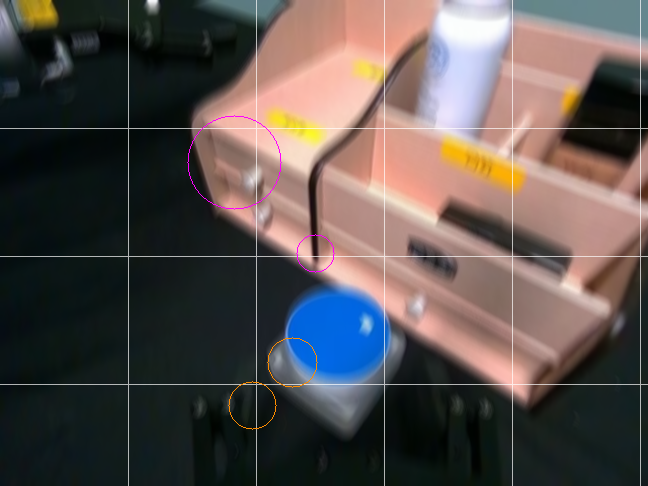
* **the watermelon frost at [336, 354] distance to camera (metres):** 0.197
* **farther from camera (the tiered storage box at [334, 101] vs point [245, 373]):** tiered storage box at [334, 101]
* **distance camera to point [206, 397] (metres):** 0.237
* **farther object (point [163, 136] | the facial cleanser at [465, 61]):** point [163, 136]
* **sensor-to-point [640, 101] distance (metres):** 0.190
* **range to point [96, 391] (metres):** 0.240
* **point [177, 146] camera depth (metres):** 0.412
